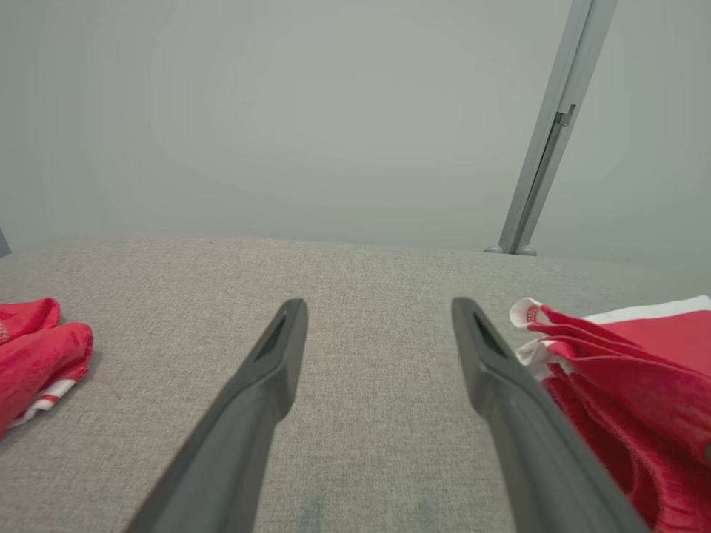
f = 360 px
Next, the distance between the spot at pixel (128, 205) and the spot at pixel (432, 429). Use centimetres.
about 69 cm
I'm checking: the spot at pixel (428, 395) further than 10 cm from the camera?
yes
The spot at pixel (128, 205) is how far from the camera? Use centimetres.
about 68 cm
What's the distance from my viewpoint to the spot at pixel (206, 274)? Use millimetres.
about 322 mm
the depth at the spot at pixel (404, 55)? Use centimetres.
about 55 cm
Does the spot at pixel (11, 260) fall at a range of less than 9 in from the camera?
no
